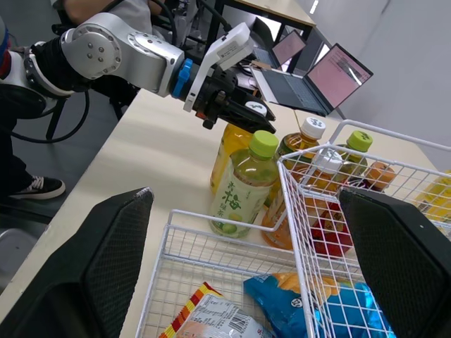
The white cap at (313, 127) — how wide is it in reality? Round it. Tell me briefly.
Answer:
Around 1 inch across.
